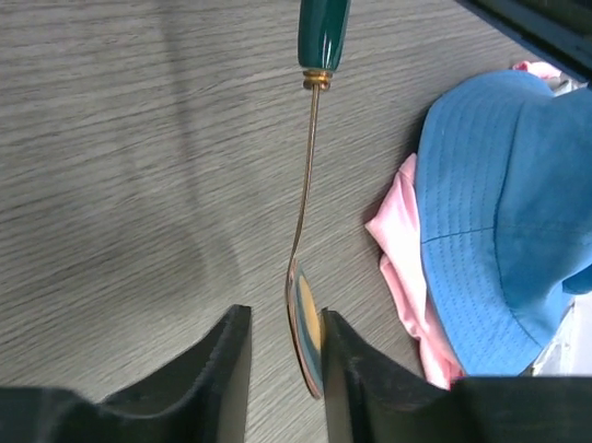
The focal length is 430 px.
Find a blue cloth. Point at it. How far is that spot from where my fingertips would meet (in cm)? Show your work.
Where the fingertips would meet: at (284, 317), depth: about 14.9 cm
Blue cloth: at (530, 181), depth: about 24.3 cm
Ahead = object depth - fingertip depth = 24.3 - 14.9 = 9.4 cm
Right of the fingertips: about 13.8 cm
Down from the fingertips: about -6.6 cm
Straight-line distance = sqrt(ahead^2 + right^2 + down^2) = sqrt(9.4^2 + 13.8^2 + (-6.6)^2) = 18.0 cm
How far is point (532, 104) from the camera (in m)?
0.249
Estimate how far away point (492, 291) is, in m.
0.277
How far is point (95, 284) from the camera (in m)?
0.146
